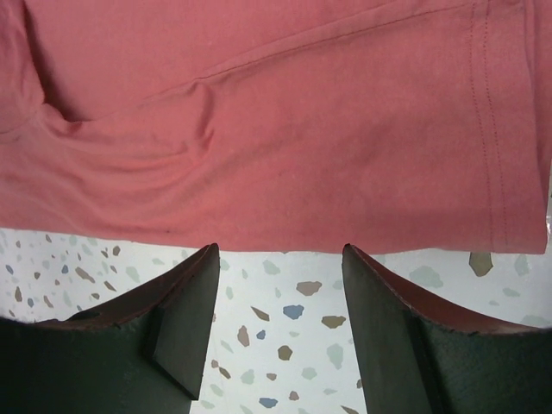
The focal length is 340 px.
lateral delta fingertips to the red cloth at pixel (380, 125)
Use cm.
Right: 6.0 centimeters
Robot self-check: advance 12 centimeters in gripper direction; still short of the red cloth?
No
